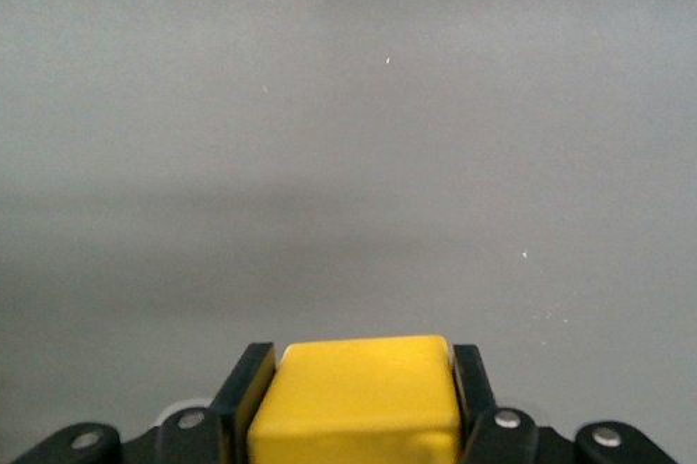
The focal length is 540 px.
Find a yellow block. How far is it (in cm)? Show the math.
Position in the image: (353, 438)
Edges: (249, 428), (458, 428)
Apparent size = 458 - 249 = 209 px
Real size: about 4.7 cm
Distance from the camera = focal length * real size / apparent size = 540 * 4.7 / 209 = 12.1 cm
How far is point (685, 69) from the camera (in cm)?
49.7
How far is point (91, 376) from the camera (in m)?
0.610
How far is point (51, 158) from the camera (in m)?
0.549
